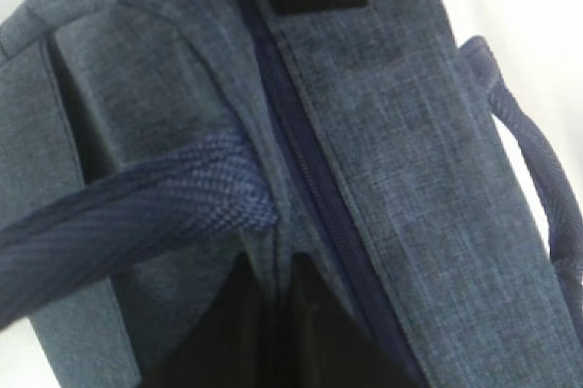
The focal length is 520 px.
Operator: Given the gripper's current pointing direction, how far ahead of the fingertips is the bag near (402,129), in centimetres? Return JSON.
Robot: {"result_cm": 1.4}
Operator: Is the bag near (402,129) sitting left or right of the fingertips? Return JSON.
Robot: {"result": "right"}
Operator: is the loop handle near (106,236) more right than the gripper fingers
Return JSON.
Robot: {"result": false}
